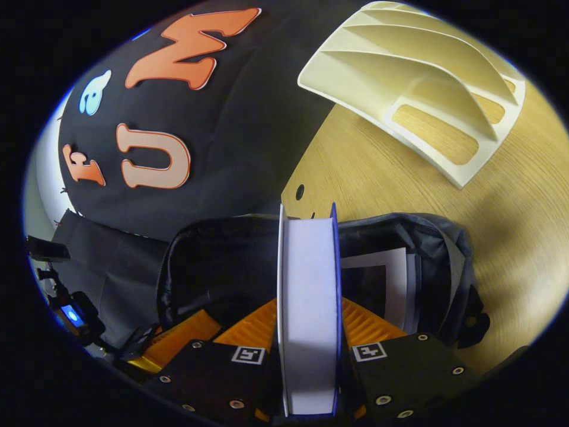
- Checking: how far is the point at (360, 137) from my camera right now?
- In camera coordinates, the point at (360, 137) has a depth of 35.1 cm.
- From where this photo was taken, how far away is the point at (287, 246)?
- From the lens, the point at (287, 246) is about 12.4 cm away.
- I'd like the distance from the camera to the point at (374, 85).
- Measured from the camera, the point at (374, 85) is 23.0 cm away.
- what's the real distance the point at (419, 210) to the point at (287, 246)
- distance from the point at (419, 210) to the point at (287, 246) is roughly 18.6 cm
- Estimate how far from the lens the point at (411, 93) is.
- The distance between the lens and the point at (411, 93) is 21.1 cm.
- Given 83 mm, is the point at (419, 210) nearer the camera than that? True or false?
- False.
